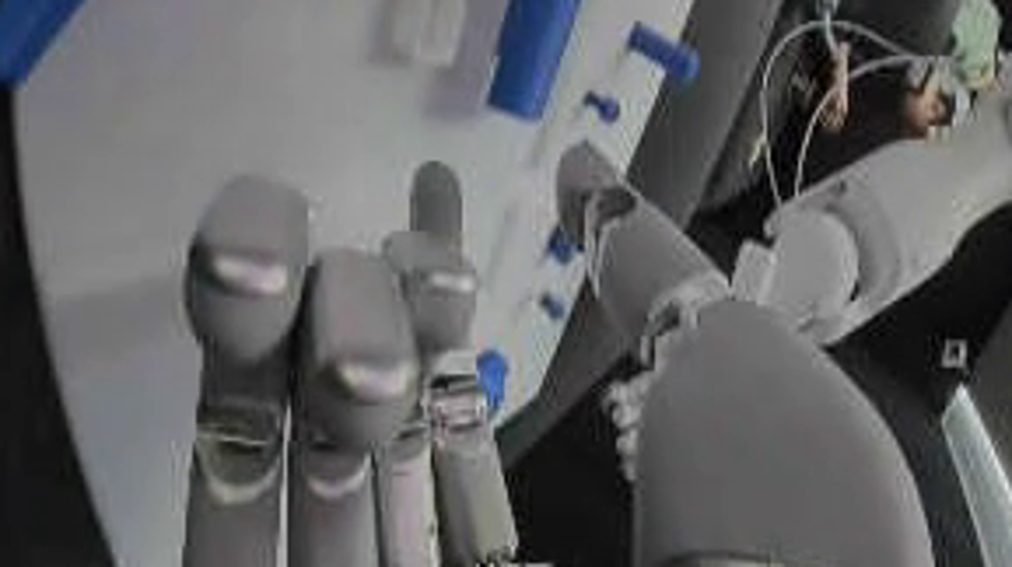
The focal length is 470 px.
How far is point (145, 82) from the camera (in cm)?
9.2
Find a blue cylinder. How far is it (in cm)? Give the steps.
Location: (534, 19)
Edges: (504, 11), (571, 34)
Size in the image = √((571 - 504)² + (34 - 11)²) = 71 px
Real size ≈ 2.8 cm
Distance = focal length · real size / size in the image = 470 · 2.8 / 71 = 18.5 cm
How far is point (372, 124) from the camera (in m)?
0.16
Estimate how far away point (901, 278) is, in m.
0.33
